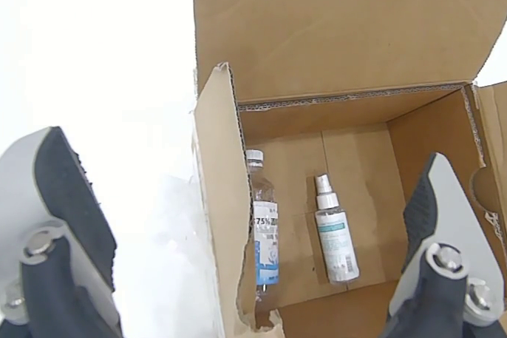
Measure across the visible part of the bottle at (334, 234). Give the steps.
Actual size ≈ 13.7 cm
Edges: (321, 175), (345, 282)
Size in the image = √((345 - 321)² + (282 - 175)²) = 110 px
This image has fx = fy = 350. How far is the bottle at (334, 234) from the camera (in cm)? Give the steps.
Distance from the camera = focal length · actual size / size in the image = 350 · 13.7 / 110 = 43.6 cm
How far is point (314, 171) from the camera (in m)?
0.49
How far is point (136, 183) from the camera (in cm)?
44.8
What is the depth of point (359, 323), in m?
0.36
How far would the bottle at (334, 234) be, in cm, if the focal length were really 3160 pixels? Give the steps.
Distance from the camera = focal length · actual size / size in the image = 3160 · 13.7 / 110 = 393.6 cm
